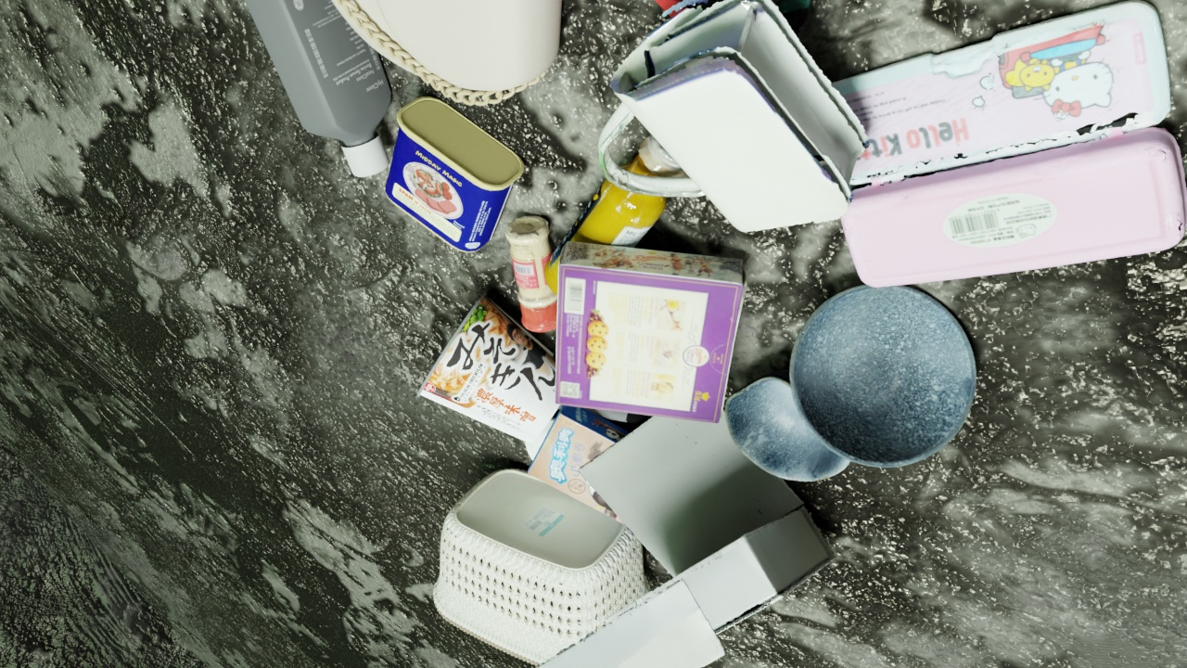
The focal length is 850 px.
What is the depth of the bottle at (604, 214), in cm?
70.4
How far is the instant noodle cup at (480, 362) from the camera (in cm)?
86.0
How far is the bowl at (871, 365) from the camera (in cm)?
65.5
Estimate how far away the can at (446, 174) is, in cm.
77.0
